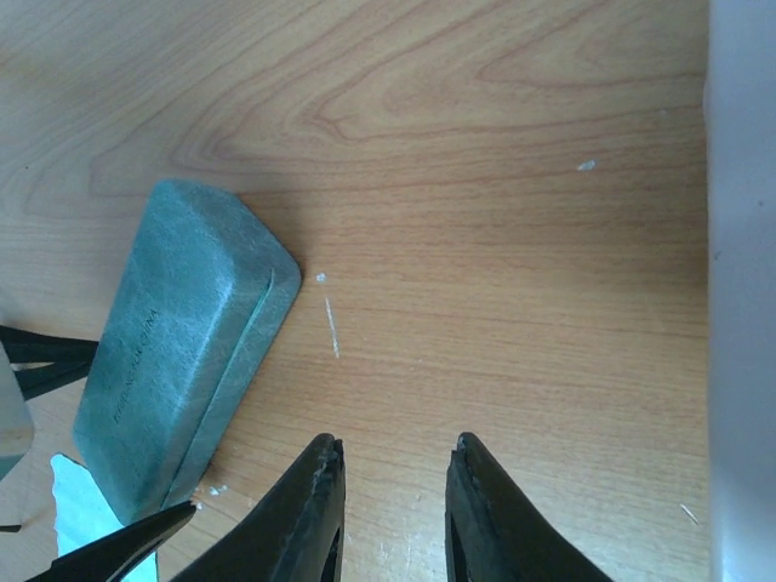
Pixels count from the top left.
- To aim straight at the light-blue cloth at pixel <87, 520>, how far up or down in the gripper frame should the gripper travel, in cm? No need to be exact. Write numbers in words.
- Down twenty-one centimetres
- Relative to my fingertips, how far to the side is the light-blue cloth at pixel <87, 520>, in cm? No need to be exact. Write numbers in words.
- Left twenty-one centimetres
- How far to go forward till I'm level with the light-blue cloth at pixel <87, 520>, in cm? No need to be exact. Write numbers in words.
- Thirteen centimetres
